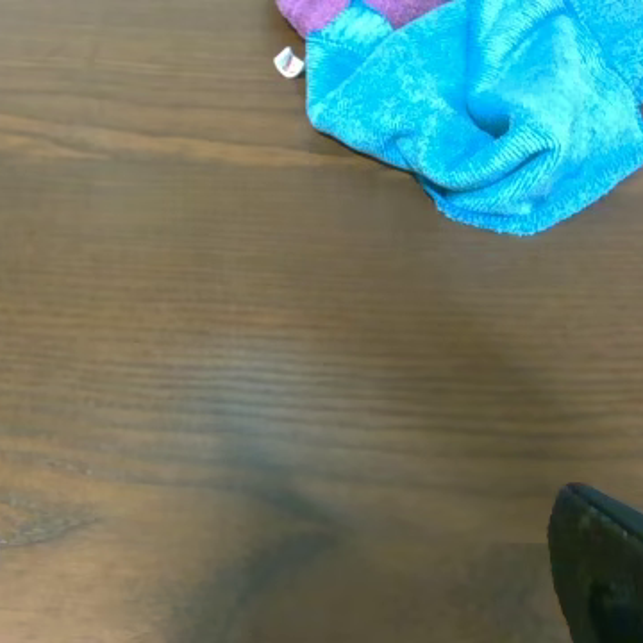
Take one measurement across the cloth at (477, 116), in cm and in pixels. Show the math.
Real size ≈ 17.3 cm
Edges: (309, 116), (642, 116)
Apparent size = 642 − 309 = 333 px
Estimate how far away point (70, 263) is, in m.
0.255
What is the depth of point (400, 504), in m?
0.201
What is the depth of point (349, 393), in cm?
22.5
